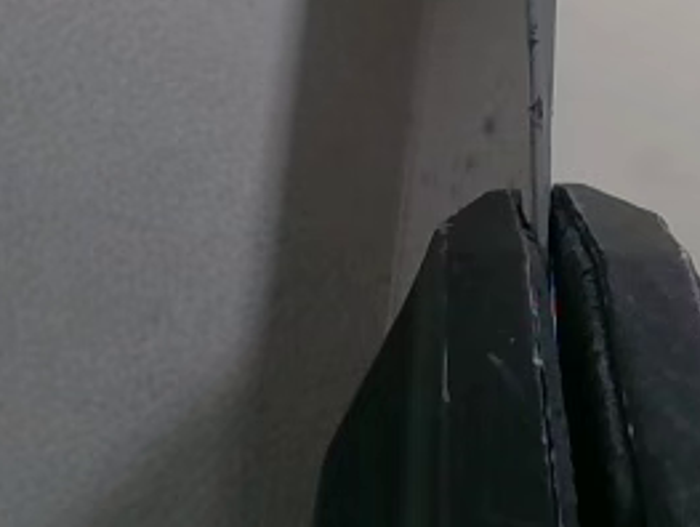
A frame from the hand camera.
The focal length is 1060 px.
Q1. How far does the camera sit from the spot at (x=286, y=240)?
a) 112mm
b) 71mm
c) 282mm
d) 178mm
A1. a) 112mm

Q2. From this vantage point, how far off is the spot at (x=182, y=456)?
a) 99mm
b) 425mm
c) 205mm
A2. a) 99mm

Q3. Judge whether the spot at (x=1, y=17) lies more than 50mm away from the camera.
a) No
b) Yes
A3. b) Yes

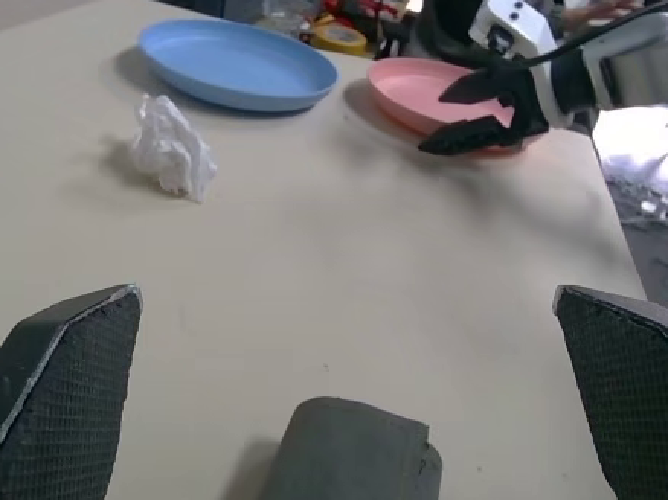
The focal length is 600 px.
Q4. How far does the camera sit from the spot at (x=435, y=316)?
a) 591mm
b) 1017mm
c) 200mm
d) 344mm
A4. d) 344mm

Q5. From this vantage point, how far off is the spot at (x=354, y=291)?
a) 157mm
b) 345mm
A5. b) 345mm

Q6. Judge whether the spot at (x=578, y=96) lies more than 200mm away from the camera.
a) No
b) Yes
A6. b) Yes

